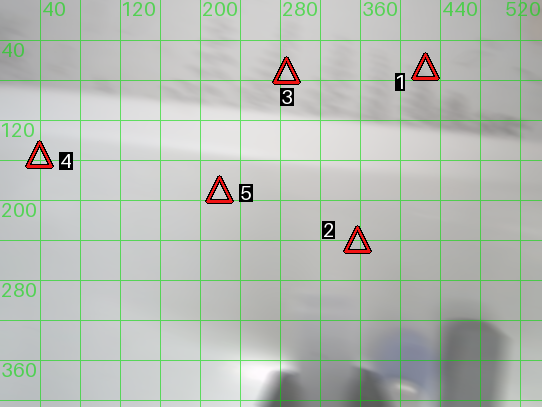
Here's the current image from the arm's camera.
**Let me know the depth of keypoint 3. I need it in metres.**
0.105 m

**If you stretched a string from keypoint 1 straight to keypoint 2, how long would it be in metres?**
0.057 m

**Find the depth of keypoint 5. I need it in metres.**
0.111 m

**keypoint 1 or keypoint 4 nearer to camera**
keypoint 1

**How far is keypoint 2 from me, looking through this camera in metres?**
0.102 m

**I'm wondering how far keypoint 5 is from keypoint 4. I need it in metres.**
0.061 m

